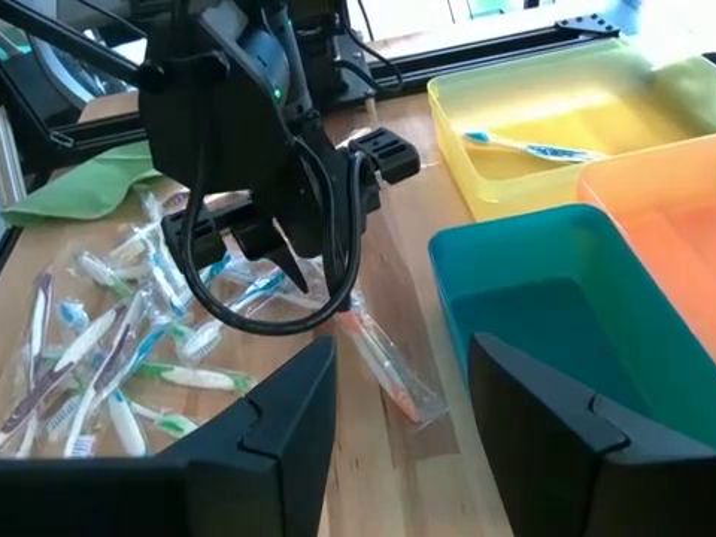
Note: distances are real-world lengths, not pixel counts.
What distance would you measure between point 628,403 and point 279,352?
0.795ft

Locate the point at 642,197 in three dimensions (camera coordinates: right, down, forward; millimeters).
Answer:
(237, -59, 397)

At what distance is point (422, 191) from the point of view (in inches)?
18.84

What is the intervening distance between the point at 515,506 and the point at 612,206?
0.380 metres

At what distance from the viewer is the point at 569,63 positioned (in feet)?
1.682

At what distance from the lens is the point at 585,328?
34.5cm

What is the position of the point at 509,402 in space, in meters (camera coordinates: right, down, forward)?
(0.026, 0.023, 0.081)

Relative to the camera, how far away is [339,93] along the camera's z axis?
1.958 ft

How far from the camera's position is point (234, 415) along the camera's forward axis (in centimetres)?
6.8

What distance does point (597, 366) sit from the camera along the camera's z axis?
12.74 inches

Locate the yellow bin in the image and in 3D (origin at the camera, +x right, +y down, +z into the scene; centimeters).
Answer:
(573, 117), at (23.6, -16.6, 52.3)

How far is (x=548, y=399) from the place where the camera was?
0.072 m

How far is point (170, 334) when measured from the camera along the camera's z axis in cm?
38.4

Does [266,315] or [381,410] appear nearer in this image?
[381,410]

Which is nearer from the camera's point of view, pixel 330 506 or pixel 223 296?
pixel 330 506

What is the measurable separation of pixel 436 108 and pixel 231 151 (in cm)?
31.1

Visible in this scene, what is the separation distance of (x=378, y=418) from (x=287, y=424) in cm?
27.2

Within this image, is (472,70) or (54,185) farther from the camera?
(54,185)
